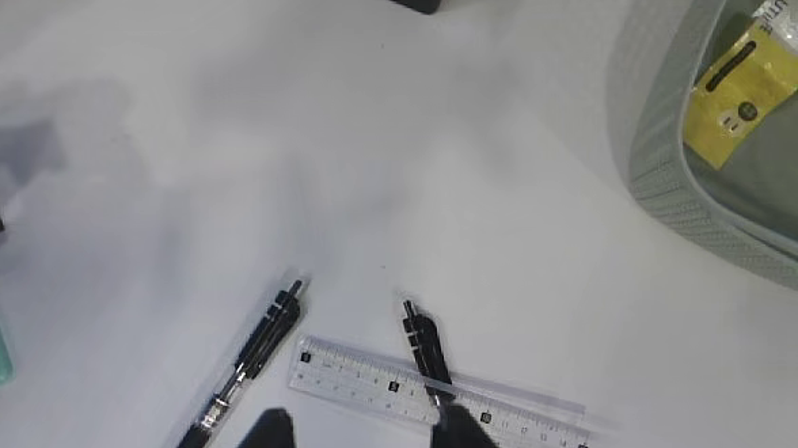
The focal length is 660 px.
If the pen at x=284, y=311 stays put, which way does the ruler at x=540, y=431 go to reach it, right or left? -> left
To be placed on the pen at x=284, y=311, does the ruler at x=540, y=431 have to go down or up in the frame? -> up
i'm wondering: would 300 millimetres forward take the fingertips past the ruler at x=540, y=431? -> yes
